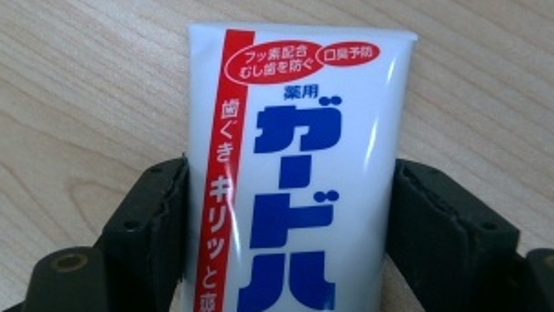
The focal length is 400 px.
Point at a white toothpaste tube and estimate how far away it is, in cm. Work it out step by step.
Position in the image: (292, 208)
Edges: (191, 200), (387, 208)
Size in pixels = sqrt((387 - 191)^2 + (208 - 200)^2) = 196 px
Real size: about 4.0 cm
Distance = focal length * real size / size in pixels = 400 * 4.0 / 196 = 8.2 cm
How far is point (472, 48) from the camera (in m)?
0.114
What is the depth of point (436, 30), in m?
0.115
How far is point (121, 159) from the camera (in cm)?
11.4
